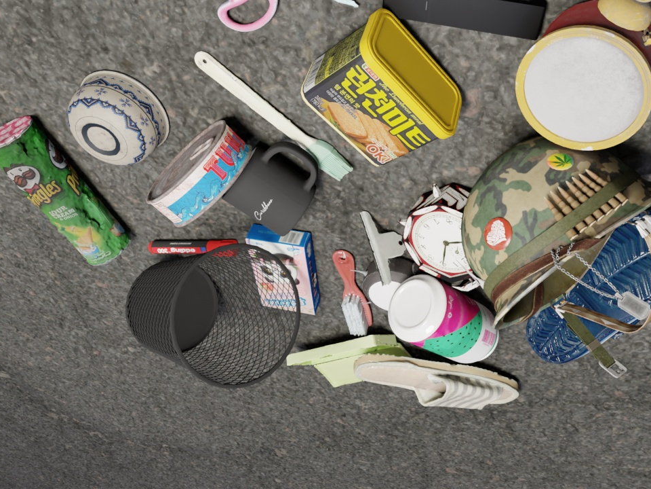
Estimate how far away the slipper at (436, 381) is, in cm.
99.5
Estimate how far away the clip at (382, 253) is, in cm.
81.9
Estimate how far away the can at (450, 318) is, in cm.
83.7
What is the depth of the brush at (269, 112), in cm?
72.4
